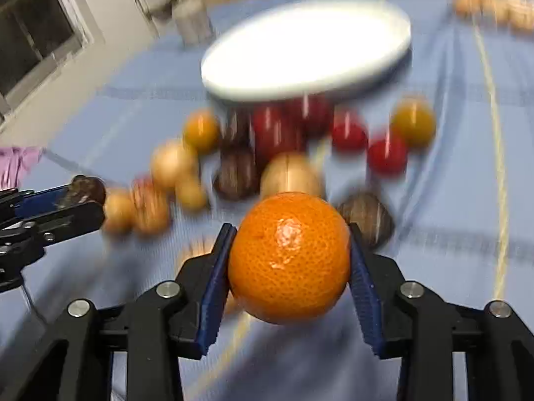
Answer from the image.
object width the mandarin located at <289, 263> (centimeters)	3.9
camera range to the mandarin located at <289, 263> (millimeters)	88
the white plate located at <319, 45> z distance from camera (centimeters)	39.7
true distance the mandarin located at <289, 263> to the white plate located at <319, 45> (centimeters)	36.1
